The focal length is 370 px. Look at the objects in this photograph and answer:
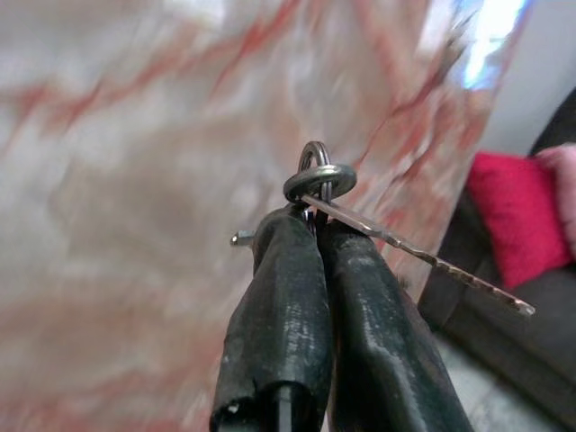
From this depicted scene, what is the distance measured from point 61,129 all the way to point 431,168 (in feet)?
1.328

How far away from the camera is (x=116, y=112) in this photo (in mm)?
203

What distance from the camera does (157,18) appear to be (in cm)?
19.5

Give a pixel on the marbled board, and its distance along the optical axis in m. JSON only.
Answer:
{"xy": [135, 180], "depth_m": 0.225}

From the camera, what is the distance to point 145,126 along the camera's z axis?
8.48 inches

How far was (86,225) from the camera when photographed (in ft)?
0.716

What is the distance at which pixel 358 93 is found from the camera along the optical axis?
31.7 cm

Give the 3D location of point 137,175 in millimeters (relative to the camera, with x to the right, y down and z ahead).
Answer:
(-92, -20, 224)

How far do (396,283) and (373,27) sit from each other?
0.282m

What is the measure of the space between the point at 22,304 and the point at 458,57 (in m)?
0.444

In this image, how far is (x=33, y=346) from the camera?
0.764 feet

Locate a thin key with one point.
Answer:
(424, 259)

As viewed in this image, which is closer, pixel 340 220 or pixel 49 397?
pixel 340 220

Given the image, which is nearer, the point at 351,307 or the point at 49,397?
the point at 351,307

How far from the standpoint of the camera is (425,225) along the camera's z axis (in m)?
0.521

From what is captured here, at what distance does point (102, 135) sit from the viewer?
20.3 cm

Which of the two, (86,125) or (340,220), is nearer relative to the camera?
(340,220)

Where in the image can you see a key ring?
[318,180]

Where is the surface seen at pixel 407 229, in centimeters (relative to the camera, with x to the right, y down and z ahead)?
(16.2, 2.9, 48.8)
